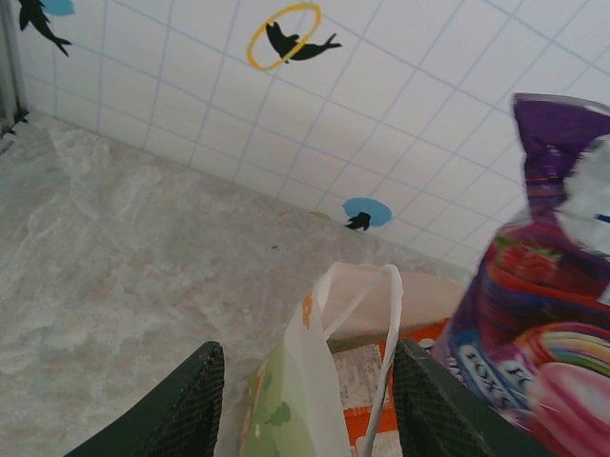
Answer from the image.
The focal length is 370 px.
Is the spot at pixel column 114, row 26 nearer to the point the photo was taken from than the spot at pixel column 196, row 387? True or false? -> False.
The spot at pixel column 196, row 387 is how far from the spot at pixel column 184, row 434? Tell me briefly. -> ~0.3 inches
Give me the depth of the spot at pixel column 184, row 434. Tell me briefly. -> It's about 2.7 inches away.
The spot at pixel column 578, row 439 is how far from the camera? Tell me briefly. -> The depth is 4.7 inches.
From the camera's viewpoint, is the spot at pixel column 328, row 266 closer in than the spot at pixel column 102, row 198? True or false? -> False.
